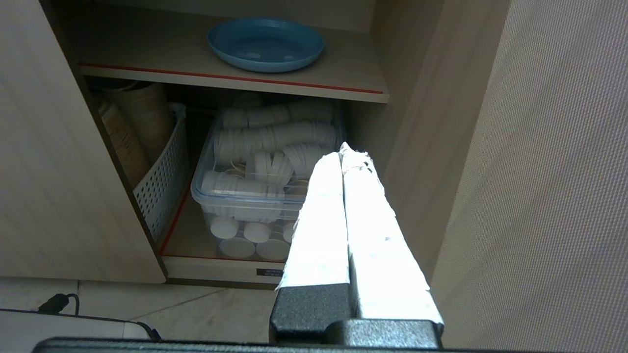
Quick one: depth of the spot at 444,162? 0.319m
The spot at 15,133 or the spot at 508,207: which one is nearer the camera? the spot at 508,207
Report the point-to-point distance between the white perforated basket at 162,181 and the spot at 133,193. 0.195m
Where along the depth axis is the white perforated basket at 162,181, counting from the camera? 0.695m
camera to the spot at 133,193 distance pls 0.506m
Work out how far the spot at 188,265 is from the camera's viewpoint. 0.689m
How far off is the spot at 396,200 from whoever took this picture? 0.438m
